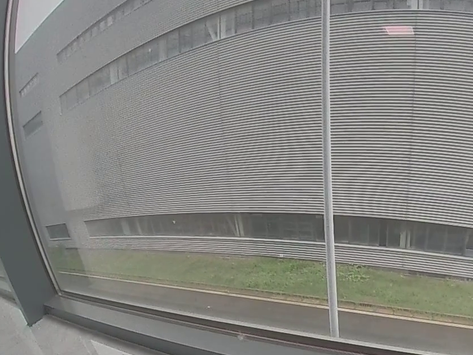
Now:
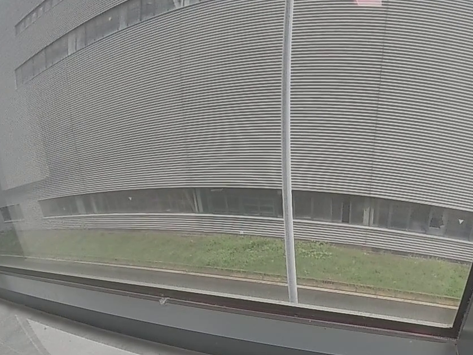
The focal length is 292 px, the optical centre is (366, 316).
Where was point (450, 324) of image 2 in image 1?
out of view
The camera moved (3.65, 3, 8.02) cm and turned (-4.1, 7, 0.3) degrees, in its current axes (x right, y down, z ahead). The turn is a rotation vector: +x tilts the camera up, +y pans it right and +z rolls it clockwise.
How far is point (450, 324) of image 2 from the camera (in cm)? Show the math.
Match in image 1: out of view, so can't triangulate
Depth by eye ≈ 46.0 cm
